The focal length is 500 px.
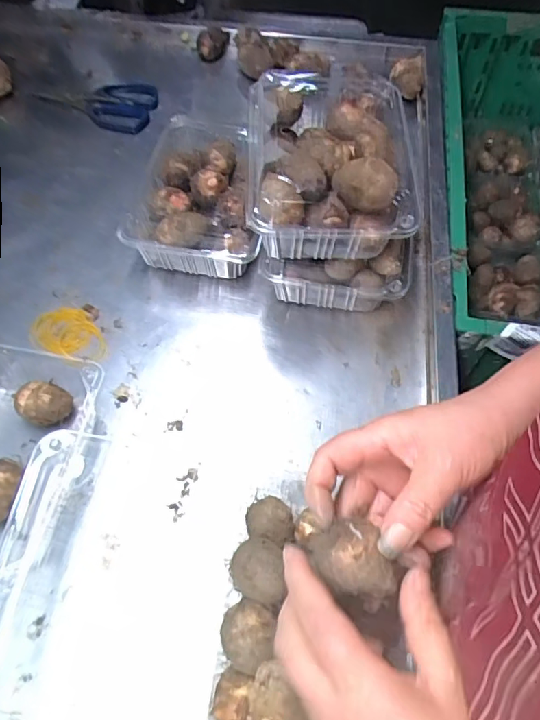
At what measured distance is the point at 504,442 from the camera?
0.893 ft

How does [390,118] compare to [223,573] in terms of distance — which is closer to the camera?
[223,573]

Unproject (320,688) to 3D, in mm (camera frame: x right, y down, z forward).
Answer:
(23, 147, 227)

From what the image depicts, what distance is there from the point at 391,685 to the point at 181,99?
63.0 centimetres

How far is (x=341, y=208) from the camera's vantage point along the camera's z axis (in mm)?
396

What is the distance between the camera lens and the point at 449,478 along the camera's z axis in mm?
265

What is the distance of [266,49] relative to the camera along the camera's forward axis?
0.62m

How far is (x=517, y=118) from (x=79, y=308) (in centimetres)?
76.9

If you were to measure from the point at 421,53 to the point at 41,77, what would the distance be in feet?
1.56

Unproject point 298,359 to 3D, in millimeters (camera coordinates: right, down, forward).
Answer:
(26, 0, 464)

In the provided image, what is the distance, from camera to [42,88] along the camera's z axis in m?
0.61

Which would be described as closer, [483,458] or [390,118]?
[483,458]

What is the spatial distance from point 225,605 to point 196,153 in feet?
1.39

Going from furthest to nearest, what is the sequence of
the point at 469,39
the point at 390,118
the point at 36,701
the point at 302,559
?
the point at 469,39
the point at 390,118
the point at 36,701
the point at 302,559

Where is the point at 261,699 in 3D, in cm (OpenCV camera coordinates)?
(-0.5, 18.6, 27.6)

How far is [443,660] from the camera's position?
0.23 metres

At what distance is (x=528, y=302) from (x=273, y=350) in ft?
1.29

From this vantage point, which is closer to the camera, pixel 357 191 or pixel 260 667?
pixel 260 667

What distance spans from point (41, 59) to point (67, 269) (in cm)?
34.8

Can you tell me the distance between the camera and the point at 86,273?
0.50m

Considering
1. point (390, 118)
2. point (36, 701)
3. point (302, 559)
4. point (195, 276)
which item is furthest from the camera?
point (195, 276)

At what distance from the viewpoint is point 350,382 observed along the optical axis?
45.2cm

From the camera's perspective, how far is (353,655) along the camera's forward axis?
0.719 ft
